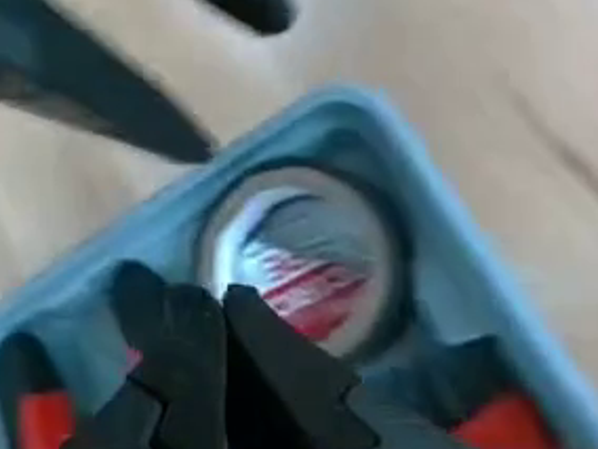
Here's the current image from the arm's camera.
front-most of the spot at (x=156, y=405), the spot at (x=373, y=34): The spot at (x=156, y=405)
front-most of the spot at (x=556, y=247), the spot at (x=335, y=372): The spot at (x=335, y=372)
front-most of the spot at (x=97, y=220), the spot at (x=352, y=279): The spot at (x=352, y=279)
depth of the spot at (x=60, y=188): 19.0 centimeters
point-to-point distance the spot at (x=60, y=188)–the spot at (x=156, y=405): 13.9 centimeters
